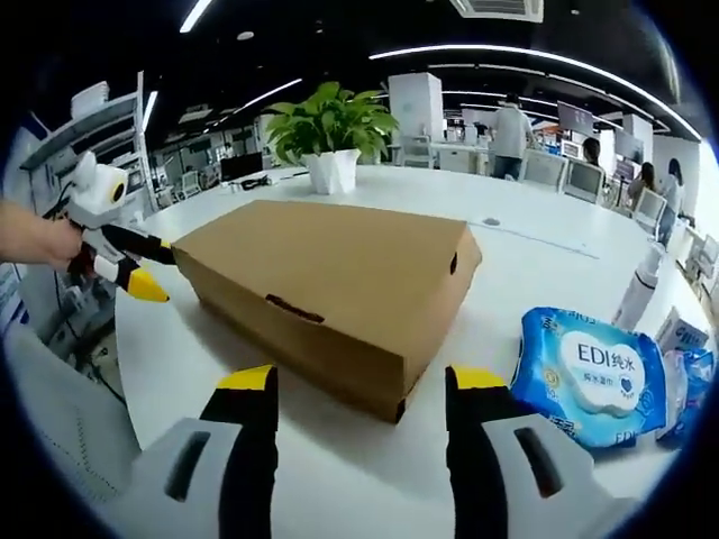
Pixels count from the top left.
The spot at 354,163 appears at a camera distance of 0.67 meters.
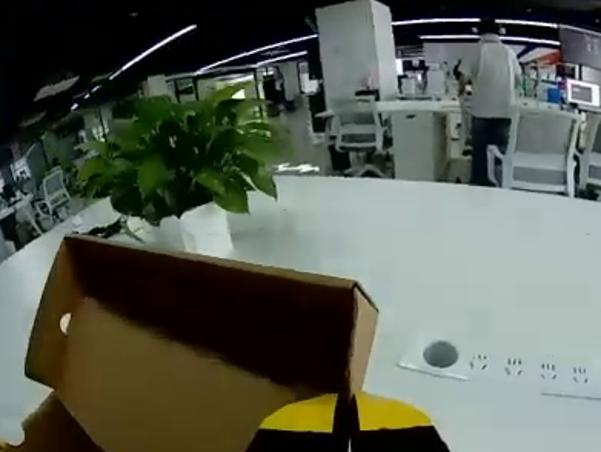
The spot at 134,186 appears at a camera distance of 0.50 meters.
